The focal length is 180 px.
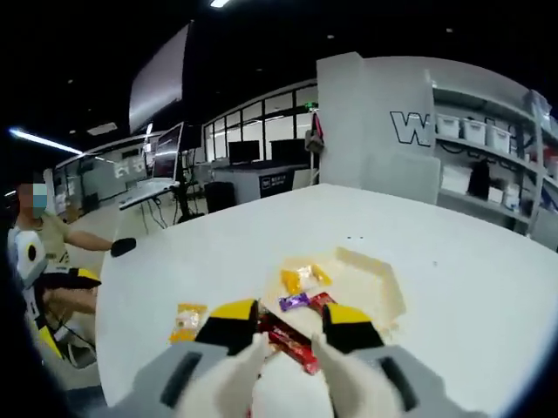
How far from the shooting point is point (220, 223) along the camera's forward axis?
569mm

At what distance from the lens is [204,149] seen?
202.52 inches

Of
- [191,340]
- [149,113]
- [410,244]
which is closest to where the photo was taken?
[191,340]

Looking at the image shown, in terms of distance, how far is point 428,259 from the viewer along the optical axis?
327 mm

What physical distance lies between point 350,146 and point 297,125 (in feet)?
5.452

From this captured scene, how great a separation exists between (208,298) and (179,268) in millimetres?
128

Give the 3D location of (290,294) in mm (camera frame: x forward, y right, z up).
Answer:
(258, 3, -111)

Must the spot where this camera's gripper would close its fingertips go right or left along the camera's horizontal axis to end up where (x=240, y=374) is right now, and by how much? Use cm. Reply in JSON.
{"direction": "left", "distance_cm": 2.9}

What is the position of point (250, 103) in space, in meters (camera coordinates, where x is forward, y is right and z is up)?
(3.906, -0.970, 3.005)

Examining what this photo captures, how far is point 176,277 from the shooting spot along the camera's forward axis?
307 millimetres

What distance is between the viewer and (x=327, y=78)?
2.082m

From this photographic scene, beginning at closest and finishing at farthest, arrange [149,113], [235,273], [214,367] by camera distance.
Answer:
1. [214,367]
2. [235,273]
3. [149,113]

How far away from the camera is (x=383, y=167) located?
914 mm

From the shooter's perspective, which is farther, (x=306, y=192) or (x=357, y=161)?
(x=357, y=161)

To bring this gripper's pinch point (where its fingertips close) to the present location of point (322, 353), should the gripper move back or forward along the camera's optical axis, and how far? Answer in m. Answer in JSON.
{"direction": "back", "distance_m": 0.058}

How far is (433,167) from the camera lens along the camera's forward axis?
0.707 m

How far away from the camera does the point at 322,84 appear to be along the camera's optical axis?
217.2 cm

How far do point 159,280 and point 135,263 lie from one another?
5.18 inches

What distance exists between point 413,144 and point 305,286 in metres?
2.498

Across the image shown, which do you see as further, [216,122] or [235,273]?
[216,122]

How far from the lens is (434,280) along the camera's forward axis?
26.1 centimetres

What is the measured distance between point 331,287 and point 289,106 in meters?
4.058

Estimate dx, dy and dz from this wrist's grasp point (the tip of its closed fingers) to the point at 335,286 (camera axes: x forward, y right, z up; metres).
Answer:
(0.154, 0.065, -0.054)

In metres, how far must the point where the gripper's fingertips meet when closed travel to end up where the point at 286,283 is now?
0.151

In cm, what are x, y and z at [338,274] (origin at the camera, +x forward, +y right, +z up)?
(31.0, 8.9, -9.7)

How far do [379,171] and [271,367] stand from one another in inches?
41.23

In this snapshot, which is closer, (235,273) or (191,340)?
(191,340)
